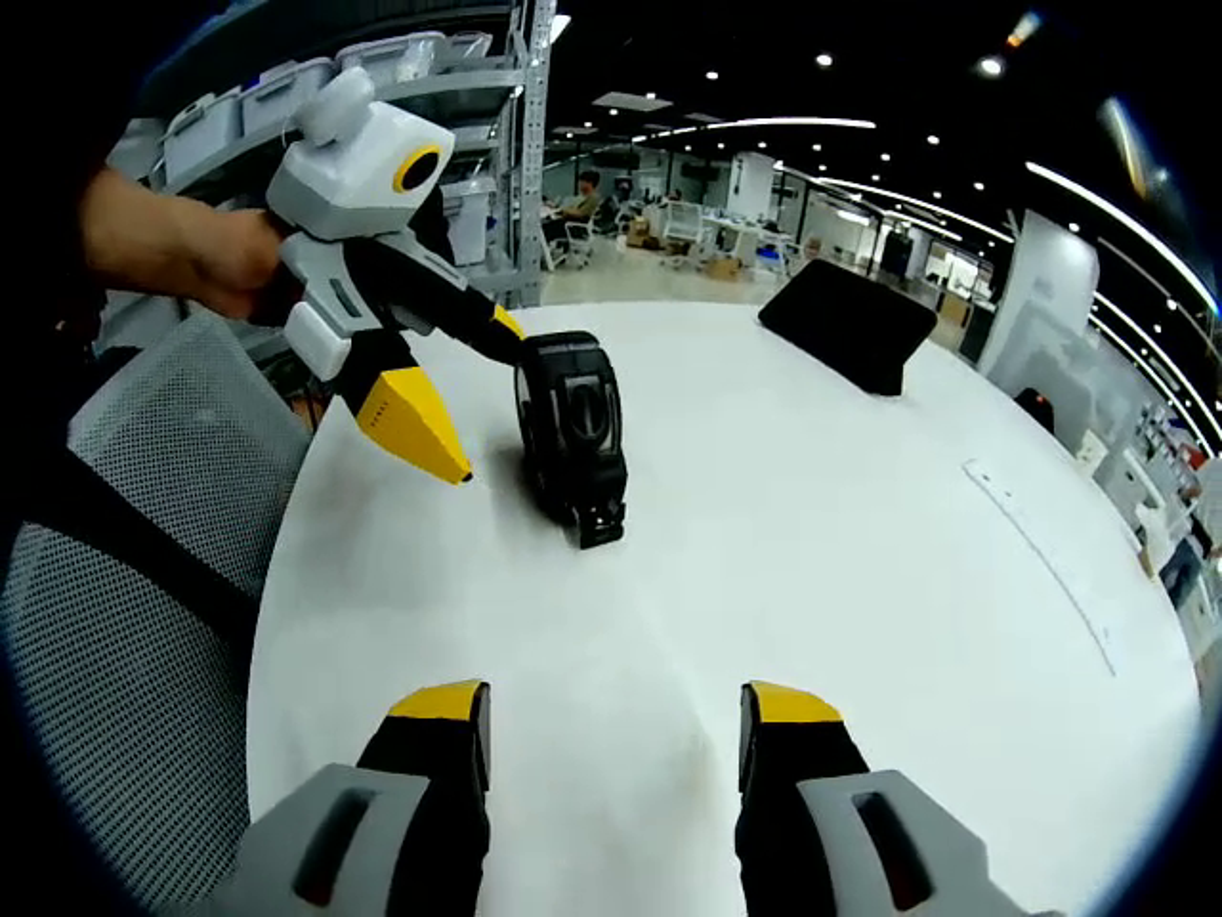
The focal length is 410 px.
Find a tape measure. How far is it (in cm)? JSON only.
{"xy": [571, 436], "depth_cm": 19.3}
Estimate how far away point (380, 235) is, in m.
0.15
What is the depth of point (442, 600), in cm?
17.7
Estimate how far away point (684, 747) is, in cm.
13.5
